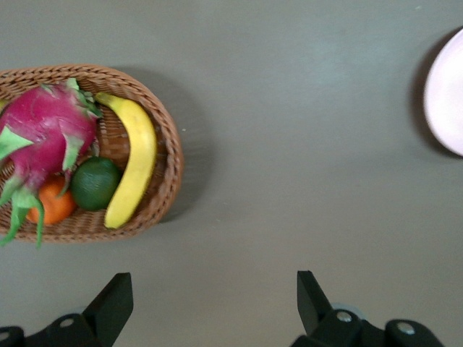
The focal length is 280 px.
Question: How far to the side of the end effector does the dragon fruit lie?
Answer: 0.207 metres left

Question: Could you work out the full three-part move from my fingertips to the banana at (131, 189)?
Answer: 0.128 metres left, 0.013 metres up and 0.227 metres forward

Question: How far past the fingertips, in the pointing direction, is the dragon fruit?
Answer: About 0.181 metres

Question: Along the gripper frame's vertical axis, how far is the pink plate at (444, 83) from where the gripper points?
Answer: 0.161 metres up

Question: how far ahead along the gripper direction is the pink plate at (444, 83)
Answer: About 0.246 metres

